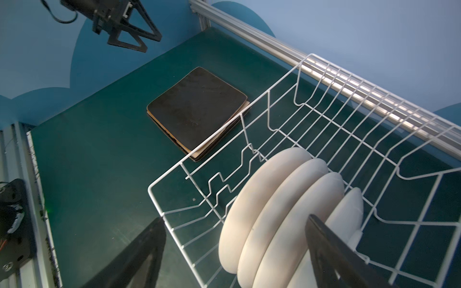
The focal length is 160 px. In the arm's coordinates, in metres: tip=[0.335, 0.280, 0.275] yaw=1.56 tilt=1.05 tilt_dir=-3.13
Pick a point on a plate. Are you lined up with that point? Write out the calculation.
Plate: at (271, 174)
Where the gripper would land if lowered vertically: (235, 237)
Gap right in the image ≈ 0.041 m
Gap up in the image ≈ 0.056 m
Image right, in the arm's axes = (cos(yaw), sin(yaw)) = (cos(1.56), sin(1.56)) = (0.011, 1.000)
Image up, in the arm's axes = (-sin(yaw), cos(yaw)) = (-1.000, 0.011)
Move = gap right × image right + gap up × image up = 0.041 × (0.011, 1.000) + 0.056 × (-1.000, 0.011) = (-0.056, 0.042) m
Target = tip + move = (0.335, 0.280) + (-0.056, 0.042) = (0.279, 0.322) m
Length of the move = √((-0.056)² + 0.042²) = 0.070 m
Lined up (within 0.02 m)? 0.070 ≥ 0.02, so no
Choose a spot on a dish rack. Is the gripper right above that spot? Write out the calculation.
Dish rack: at (333, 114)
Where the gripper would land if lowered vertically: (235, 237)
Gap right in the image ≈ 0.257 m
Gap up in the image ≈ 0.269 m
Image right, in the arm's axes = (cos(yaw), sin(yaw)) = (cos(1.56), sin(1.56)) = (0.011, 1.000)
Image up, in the arm's axes = (-sin(yaw), cos(yaw)) = (-1.000, 0.011)
Move = gap right × image right + gap up × image up = 0.257 × (0.011, 1.000) + 0.269 × (-1.000, 0.011) = (-0.266, 0.260) m
Target = tip + move = (0.335, 0.280) + (-0.266, 0.260) = (0.069, 0.540) m
Length of the move = √((-0.266)² + 0.260²) = 0.372 m
Lined up (within 0.02 m)? 0.372 ≥ 0.02, so no
